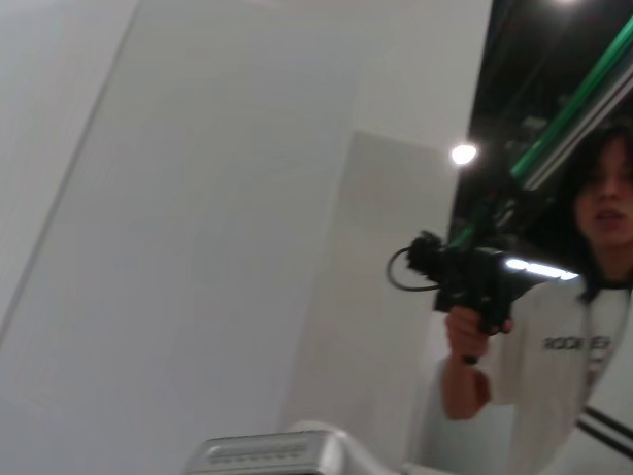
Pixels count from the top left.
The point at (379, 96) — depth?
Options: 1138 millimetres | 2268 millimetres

2268 millimetres

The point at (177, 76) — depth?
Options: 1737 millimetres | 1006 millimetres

1006 millimetres

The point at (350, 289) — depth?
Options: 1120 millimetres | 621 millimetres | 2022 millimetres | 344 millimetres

2022 millimetres

